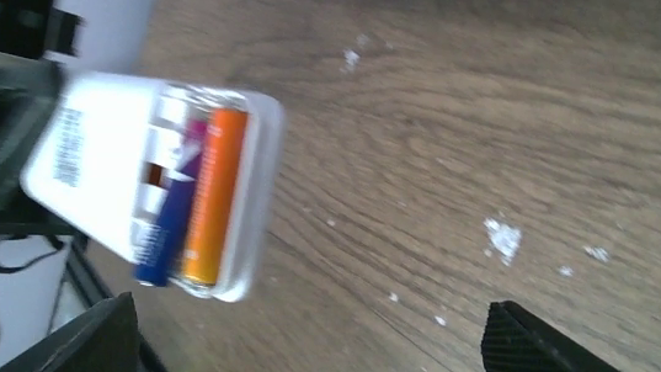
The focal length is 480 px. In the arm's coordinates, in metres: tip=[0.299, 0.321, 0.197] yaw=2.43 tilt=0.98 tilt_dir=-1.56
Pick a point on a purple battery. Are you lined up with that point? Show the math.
Purple battery: at (169, 212)
Going straight down, the gripper lands at: (594, 299)
Offset right in the image ≈ -0.038 m
Offset up in the image ≈ 0.026 m
Image right, in the arm's axes = (cos(yaw), sin(yaw)) = (cos(2.43), sin(2.43)) = (-0.757, 0.653)
Image up, in the arm's axes = (-sin(yaw), cos(yaw)) = (-0.653, -0.757)
Move = offset right * image right + offset up * image up = -0.038 * (-0.757, 0.653) + 0.026 * (-0.653, -0.757) = (0.012, -0.044) m
Goal = tip + move = (0.299, 0.321) + (0.012, -0.044) = (0.311, 0.277) m
Length of the move = sqrt(0.012^2 + (-0.044)^2) = 0.046 m
Lined up (within 0.02 m)? 0.046 >= 0.02, so no
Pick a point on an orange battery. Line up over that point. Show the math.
Orange battery: at (212, 196)
Going straight down, the gripper lands at: (594, 299)
Offset right in the image ≈ -0.026 m
Offset up in the image ≈ 0.029 m
Image right, in the arm's axes = (cos(yaw), sin(yaw)) = (cos(2.43), sin(2.43)) = (-0.757, 0.653)
Image up, in the arm's axes = (-sin(yaw), cos(yaw)) = (-0.653, -0.757)
Move = offset right * image right + offset up * image up = -0.026 * (-0.757, 0.653) + 0.029 * (-0.653, -0.757) = (0.001, -0.039) m
Goal = tip + move = (0.299, 0.321) + (0.001, -0.039) = (0.300, 0.282) m
Length of the move = sqrt(0.001^2 + (-0.039)^2) = 0.039 m
Lined up already (within 0.02 m)? 0.039 >= 0.02, so no
